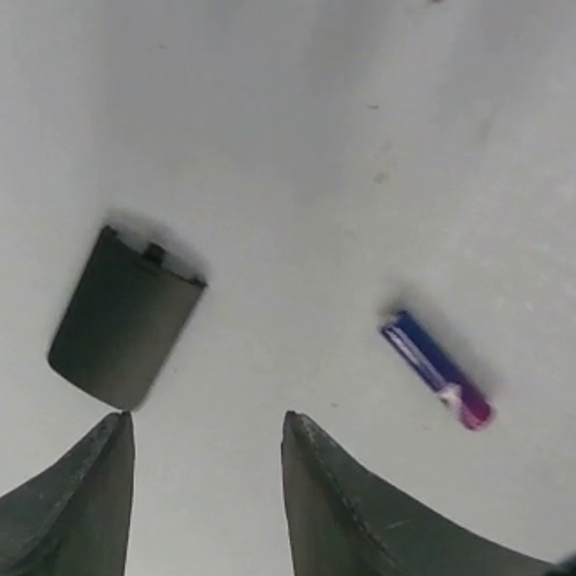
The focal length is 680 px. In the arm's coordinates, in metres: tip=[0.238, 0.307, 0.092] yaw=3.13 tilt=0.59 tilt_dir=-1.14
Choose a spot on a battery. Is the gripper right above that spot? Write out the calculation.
Battery: pixel (403, 330)
Where the gripper would land: (275, 322)
Gap right in the image ≈ 0.040 m
Gap up in the image ≈ 0.002 m
Image right, in the arm's axes = (cos(yaw), sin(yaw)) = (cos(3.13), sin(3.13)) = (-1.000, 0.012)
Image up, in the arm's axes = (-sin(yaw), cos(yaw)) = (-0.012, -1.000)
Move = gap right × image right + gap up × image up = 0.040 × (-1.000, 0.012) + 0.002 × (-0.012, -1.000) = (-0.040, -0.002) m
Goal = tip + move = (0.238, 0.307) + (-0.040, -0.002) = (0.198, 0.305) m
Distance to move = √((-0.040)² + (-0.002)²) = 0.040 m
Lined up (within 0.02 m)? 0.040 ≥ 0.02, so no
